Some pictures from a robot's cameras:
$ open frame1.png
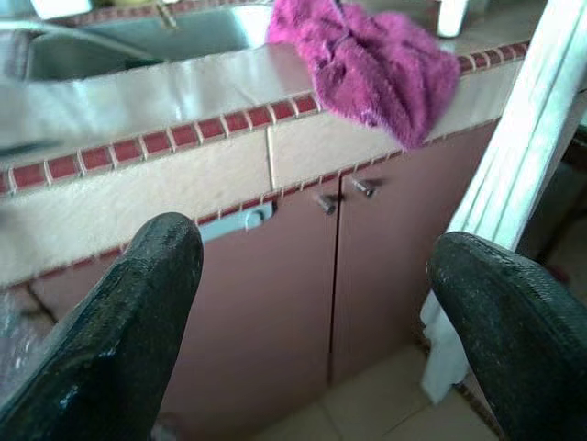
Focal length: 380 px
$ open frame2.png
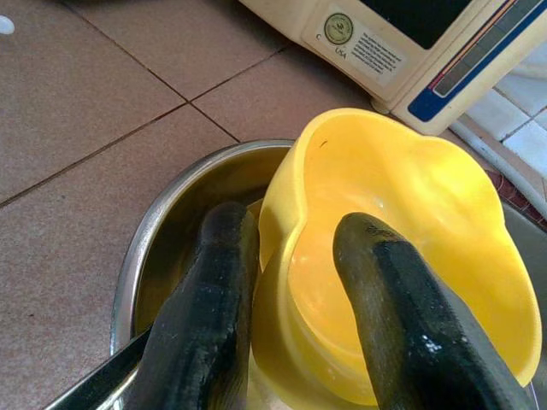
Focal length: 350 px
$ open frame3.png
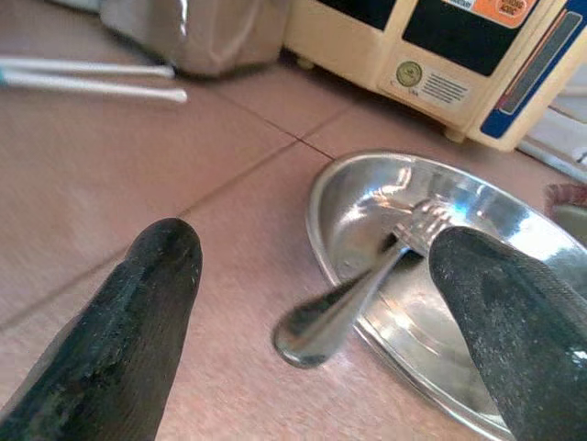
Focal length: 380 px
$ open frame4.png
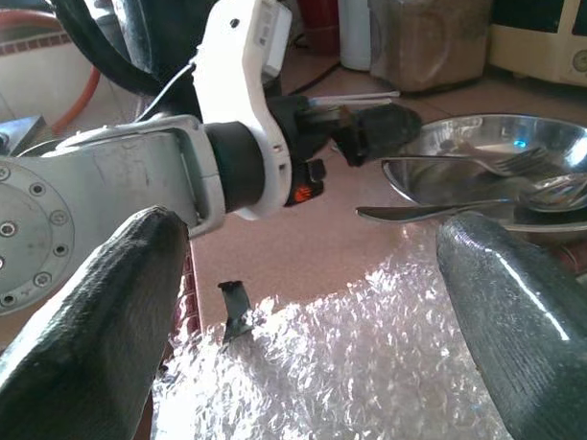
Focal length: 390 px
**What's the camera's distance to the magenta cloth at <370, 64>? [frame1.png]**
About 30.2 centimeters.

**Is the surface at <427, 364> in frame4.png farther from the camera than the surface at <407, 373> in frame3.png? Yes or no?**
Yes.

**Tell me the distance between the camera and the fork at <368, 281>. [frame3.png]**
About 14.3 centimeters.

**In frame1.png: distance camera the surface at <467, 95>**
About 36.8 centimeters.

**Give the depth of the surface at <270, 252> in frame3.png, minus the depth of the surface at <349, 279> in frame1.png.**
-42.1 centimeters.

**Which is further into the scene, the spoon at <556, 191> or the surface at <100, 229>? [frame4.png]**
The spoon at <556, 191>.

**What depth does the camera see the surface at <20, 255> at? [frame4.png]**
About 12.7 centimeters.

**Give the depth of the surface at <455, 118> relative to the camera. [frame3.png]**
About 29.2 centimeters.

